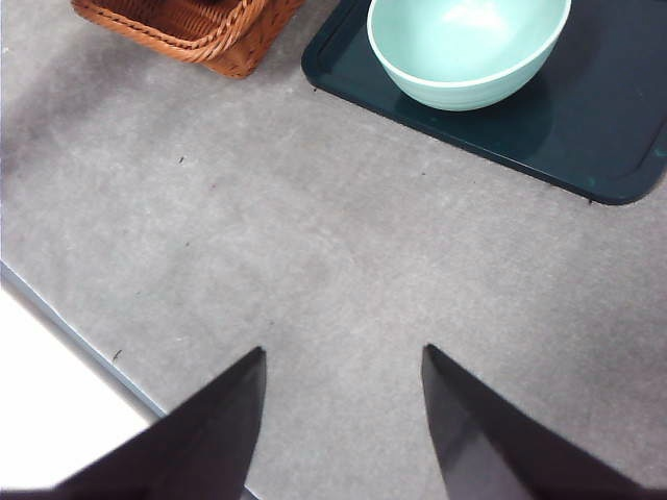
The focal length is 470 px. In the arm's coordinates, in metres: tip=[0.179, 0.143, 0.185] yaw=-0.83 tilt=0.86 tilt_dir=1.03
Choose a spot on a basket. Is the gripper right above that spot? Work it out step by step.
Basket: pixel (225, 35)
Spot straight below the gripper: (433, 420)
Offset right in the image ≈ -0.115 m
Offset up in the image ≈ 0.253 m
Image right, in the arm's axes = (cos(yaw), sin(yaw)) = (cos(-0.83), sin(-0.83)) = (0.675, -0.738)
Image up, in the arm's axes = (-sin(yaw), cos(yaw)) = (0.738, 0.675)
Move = offset right × image right + offset up × image up = -0.115 × (0.675, -0.738) + 0.253 × (0.738, 0.675) = (0.109, 0.256) m
Target = tip + move = (0.179, 0.143) + (0.109, 0.256) = (0.288, 0.399) m
Length of the move = √(0.109² + 0.256²) = 0.278 m
Lined up (within 0.02 m)? 0.278 ≥ 0.02, so no
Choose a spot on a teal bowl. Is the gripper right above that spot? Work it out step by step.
Teal bowl: pixel (456, 54)
Spot straight below the gripper: (433, 420)
Offset right in the image ≈ 0.039 m
Offset up in the image ≈ 0.249 m
Image right, in the arm's axes = (cos(yaw), sin(yaw)) = (cos(-0.83), sin(-0.83)) = (0.675, -0.738)
Image up, in the arm's axes = (-sin(yaw), cos(yaw)) = (0.738, 0.675)
Move = offset right × image right + offset up × image up = 0.039 × (0.675, -0.738) + 0.249 × (0.738, 0.675) = (0.210, 0.139) m
Target = tip + move = (0.179, 0.143) + (0.210, 0.139) = (0.389, 0.282) m
Length of the move = √(0.210² + 0.139²) = 0.252 m
Lined up (within 0.02 m)? 0.252 ≥ 0.02, so no
